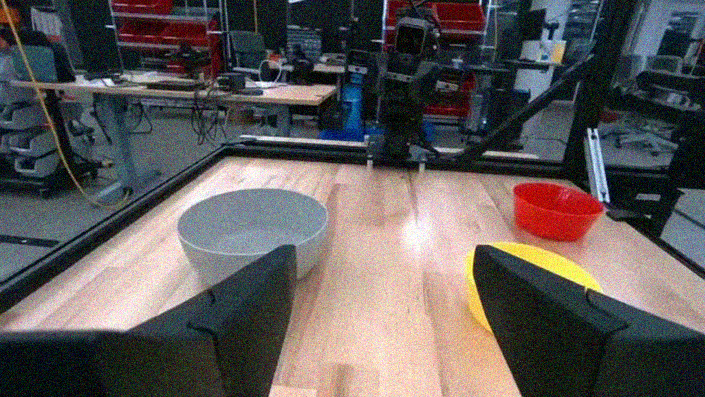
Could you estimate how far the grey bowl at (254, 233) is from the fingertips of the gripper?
approximately 37.1 centimetres
